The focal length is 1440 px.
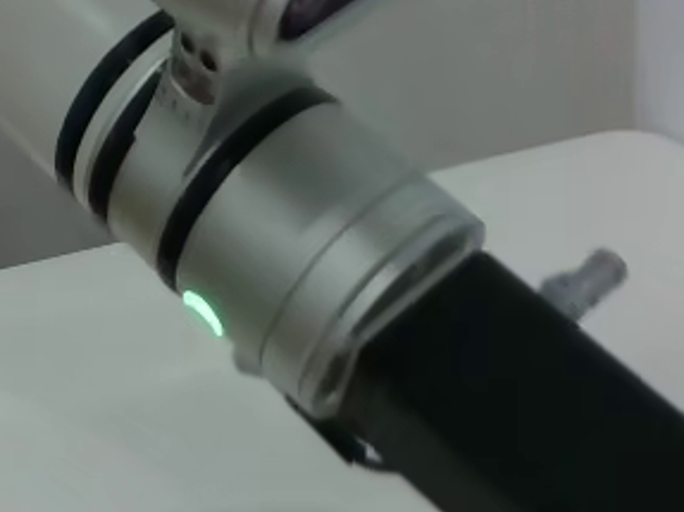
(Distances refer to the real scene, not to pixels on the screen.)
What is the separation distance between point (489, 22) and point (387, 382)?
0.95m

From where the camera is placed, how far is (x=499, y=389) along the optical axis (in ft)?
1.01

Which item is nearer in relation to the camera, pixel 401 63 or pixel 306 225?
pixel 306 225

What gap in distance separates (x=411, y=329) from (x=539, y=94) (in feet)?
2.88

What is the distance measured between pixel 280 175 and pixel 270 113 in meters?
0.01

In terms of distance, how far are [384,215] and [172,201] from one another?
49 mm

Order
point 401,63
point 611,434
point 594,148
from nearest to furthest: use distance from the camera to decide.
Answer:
point 611,434, point 594,148, point 401,63

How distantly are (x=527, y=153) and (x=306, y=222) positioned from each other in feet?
1.73

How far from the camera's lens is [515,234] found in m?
0.73

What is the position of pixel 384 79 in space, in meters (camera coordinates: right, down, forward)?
(0.043, -0.179, 1.494)

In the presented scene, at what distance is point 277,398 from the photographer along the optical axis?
60.1 centimetres

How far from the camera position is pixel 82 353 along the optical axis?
65.3 cm

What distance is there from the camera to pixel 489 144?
4.194 feet

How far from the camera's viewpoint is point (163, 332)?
664mm

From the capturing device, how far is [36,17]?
0.35m

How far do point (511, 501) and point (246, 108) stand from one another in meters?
0.10

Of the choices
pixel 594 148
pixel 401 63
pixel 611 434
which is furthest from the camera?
pixel 401 63

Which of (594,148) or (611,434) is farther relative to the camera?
(594,148)

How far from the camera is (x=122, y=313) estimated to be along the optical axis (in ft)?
2.25

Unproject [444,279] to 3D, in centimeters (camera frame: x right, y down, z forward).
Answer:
(2.2, 0.5, 32.0)

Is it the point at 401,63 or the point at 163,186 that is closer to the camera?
the point at 163,186

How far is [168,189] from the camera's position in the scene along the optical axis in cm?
33.0

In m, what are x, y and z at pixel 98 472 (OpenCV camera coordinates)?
(-0.096, 0.086, 0.562)
